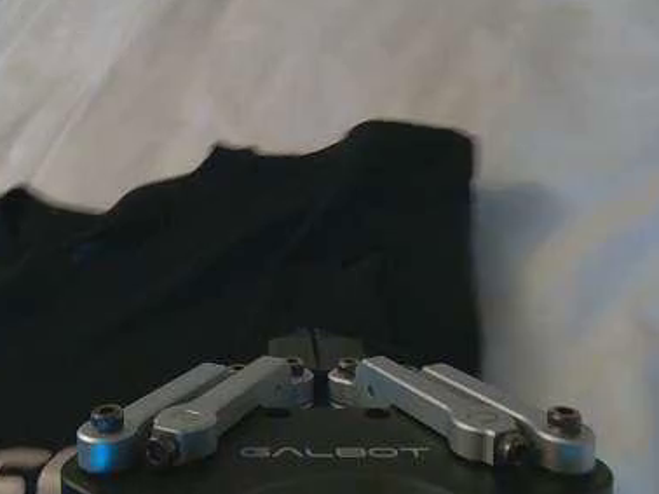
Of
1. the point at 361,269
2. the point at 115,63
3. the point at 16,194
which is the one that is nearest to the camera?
the point at 361,269

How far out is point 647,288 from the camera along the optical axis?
301mm

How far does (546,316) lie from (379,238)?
8.5 cm

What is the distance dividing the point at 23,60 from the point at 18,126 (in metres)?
0.142

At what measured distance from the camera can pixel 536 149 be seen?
14.42 inches

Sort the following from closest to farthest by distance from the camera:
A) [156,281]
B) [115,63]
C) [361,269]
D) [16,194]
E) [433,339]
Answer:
[433,339] < [361,269] < [156,281] < [16,194] < [115,63]

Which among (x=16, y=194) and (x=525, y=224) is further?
(x=16, y=194)

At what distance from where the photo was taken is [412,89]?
1.401ft

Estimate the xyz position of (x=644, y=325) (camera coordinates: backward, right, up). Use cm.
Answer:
(-29.2, 12.8, -3.2)

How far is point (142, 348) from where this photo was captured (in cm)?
35.9

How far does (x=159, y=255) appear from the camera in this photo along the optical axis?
0.393 meters

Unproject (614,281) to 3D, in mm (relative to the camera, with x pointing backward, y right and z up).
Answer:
(-307, 123, -15)

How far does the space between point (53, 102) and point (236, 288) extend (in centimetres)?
32.8

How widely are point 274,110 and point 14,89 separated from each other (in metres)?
0.326

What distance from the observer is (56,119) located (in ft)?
1.814

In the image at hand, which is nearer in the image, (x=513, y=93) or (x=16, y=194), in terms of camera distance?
(x=513, y=93)

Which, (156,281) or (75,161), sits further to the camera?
(75,161)

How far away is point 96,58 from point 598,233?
47.3 centimetres

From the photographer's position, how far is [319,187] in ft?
1.228

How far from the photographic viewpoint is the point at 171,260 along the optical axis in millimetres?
388

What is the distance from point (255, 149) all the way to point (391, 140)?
12.1cm

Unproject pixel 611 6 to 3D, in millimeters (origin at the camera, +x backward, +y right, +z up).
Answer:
(-412, 169, 145)

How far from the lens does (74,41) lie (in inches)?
26.04
